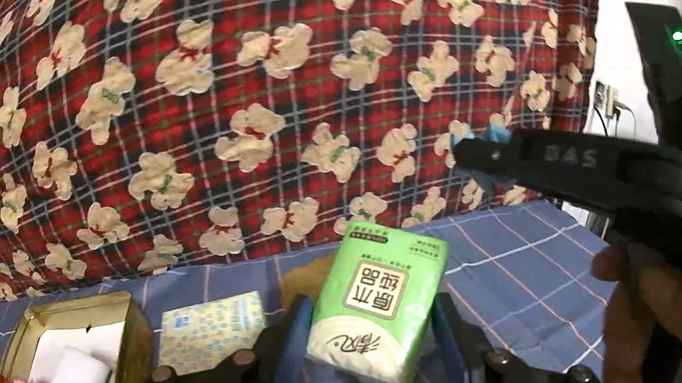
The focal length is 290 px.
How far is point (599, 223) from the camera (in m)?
0.599
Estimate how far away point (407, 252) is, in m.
0.125
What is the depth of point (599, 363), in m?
0.209
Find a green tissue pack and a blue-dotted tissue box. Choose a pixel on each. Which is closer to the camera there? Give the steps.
Green tissue pack: pixel (379, 291), depth ~ 11.5 cm
Blue-dotted tissue box: pixel (202, 334), depth ~ 17.8 cm
Depths: 11.5 < 17.8
Answer: green tissue pack
